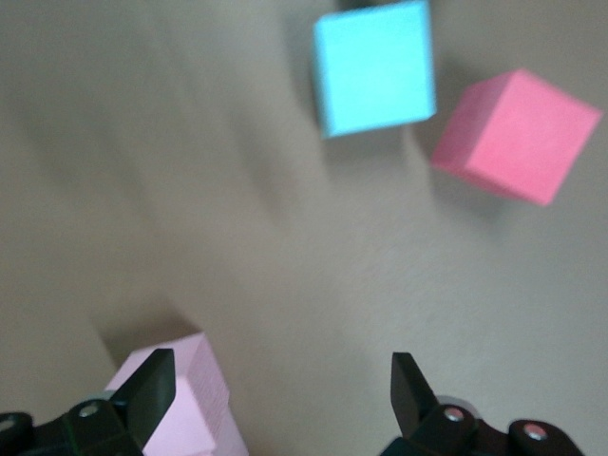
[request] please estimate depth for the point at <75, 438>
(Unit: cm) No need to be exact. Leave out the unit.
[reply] 9
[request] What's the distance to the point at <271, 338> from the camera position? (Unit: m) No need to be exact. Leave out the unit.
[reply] 0.30
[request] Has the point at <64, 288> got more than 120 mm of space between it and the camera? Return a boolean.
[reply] true
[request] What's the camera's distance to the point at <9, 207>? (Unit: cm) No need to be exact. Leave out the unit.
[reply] 26
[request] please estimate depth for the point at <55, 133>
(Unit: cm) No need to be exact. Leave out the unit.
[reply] 25
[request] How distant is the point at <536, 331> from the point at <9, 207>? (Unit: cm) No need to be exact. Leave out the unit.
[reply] 42
